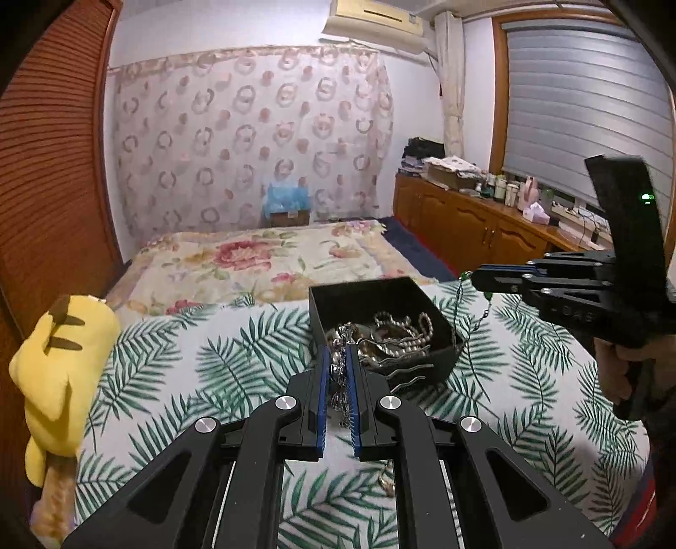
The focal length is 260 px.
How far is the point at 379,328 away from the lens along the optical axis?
0.305 metres

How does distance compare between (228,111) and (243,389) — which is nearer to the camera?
(243,389)

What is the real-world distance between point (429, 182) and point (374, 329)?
1858 millimetres

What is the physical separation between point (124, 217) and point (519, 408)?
2461mm

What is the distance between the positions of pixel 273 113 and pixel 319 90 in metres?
0.405

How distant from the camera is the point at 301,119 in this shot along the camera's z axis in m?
1.701

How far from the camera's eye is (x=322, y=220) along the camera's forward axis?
2168 mm

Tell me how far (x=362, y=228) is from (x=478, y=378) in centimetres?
126.3

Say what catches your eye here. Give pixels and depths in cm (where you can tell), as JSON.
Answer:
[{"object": "silver chain", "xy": [338, 380]}, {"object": "floral bed", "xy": [262, 262], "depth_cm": 106.3}, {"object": "yellow plush toy", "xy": [58, 359]}, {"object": "green necklace", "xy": [465, 276]}, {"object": "black open box", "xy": [372, 295], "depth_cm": 31.5}]

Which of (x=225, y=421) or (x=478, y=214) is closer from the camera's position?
(x=225, y=421)

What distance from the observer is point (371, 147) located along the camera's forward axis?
1947 mm

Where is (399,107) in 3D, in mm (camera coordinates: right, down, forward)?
(534, -1568, 1824)

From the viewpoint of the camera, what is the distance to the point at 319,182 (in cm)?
201.1

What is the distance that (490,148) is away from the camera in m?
1.550

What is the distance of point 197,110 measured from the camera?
1376 mm

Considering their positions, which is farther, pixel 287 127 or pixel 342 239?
pixel 287 127

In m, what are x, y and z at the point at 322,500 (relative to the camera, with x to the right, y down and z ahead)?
(-0.012, 0.161, 0.148)

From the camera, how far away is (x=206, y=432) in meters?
0.061
